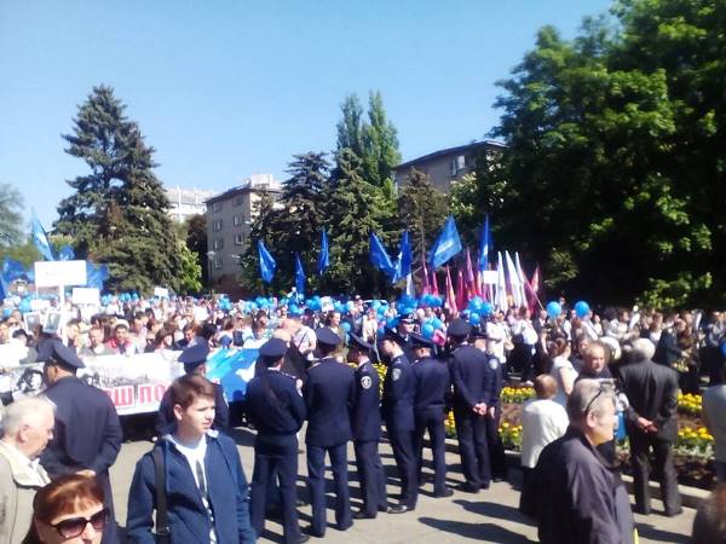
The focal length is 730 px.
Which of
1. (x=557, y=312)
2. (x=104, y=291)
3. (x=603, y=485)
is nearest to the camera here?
(x=603, y=485)

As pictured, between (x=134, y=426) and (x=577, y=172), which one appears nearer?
(x=134, y=426)

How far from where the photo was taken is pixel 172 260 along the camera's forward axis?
50.1 metres

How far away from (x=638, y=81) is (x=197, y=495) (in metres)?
24.7

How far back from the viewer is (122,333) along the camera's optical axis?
12.6m

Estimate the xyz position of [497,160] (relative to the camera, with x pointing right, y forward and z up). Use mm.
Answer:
(5861, 31547, 4862)

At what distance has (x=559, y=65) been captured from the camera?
2862 centimetres

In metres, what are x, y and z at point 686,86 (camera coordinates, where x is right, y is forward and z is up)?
(11.19, 25.11, 6.42)

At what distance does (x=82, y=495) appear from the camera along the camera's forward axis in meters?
2.80

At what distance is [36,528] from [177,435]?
106cm

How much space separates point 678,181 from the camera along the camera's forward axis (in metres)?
24.9

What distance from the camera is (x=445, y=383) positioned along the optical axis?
328 inches

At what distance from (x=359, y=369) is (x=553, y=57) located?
24411 millimetres

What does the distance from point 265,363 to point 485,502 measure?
125 inches

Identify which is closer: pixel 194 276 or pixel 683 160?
pixel 683 160

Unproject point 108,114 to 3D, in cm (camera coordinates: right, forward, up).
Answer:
(-1821, 5191, 1129)

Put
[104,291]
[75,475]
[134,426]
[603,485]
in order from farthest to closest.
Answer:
[104,291], [134,426], [603,485], [75,475]

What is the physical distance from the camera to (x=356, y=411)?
7664 mm

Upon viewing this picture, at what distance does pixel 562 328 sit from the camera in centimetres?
1669

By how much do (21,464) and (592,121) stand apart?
25.0 meters

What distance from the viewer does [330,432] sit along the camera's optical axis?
728cm

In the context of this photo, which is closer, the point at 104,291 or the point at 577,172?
the point at 577,172

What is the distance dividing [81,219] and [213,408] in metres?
49.7
